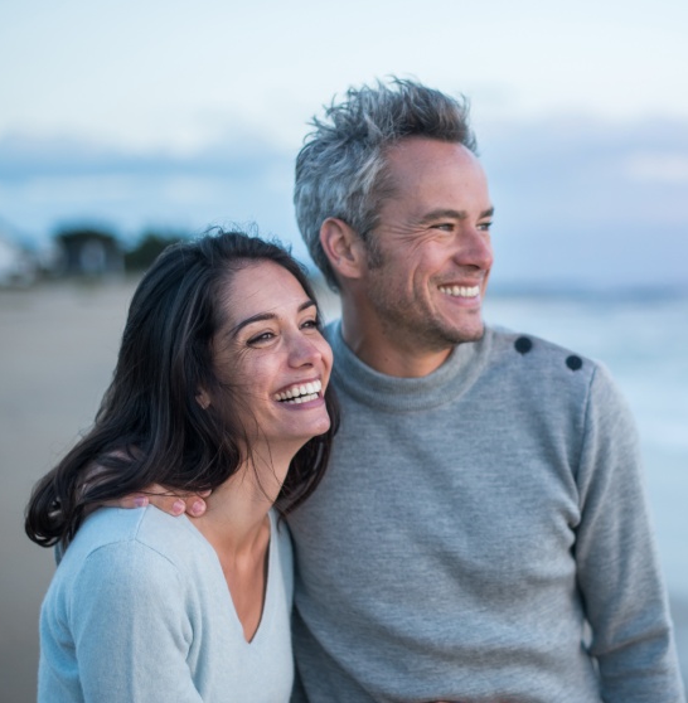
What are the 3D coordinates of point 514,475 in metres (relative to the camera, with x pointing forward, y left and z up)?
(2.33, -0.43, -0.31)

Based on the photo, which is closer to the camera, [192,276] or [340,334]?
[192,276]

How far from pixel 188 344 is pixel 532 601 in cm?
107

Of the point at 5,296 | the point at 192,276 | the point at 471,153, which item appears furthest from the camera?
the point at 5,296

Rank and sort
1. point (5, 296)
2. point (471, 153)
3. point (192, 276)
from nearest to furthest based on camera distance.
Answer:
1. point (192, 276)
2. point (471, 153)
3. point (5, 296)

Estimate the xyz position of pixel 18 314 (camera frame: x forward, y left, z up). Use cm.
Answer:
(2269, 795, 91)

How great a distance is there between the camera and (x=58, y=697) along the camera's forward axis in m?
1.95

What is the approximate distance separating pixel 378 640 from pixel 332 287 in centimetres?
108

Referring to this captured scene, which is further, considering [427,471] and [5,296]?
[5,296]

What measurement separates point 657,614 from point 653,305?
2401cm

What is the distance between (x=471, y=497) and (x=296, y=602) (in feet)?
1.86

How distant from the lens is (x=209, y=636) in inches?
76.8

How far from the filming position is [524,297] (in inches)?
1292

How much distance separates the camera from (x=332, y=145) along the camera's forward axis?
8.80 feet

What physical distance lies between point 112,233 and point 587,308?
122 feet

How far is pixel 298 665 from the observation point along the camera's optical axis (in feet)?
8.14

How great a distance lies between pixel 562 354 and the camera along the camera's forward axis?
7.96ft

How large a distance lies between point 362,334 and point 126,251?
178 ft

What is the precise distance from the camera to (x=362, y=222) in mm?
2563

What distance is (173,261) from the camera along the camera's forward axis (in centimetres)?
222

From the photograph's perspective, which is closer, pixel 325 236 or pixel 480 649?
pixel 480 649

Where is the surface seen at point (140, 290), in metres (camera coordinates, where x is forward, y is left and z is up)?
(2.24, 0.49, 0.15)

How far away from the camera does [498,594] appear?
2294 mm
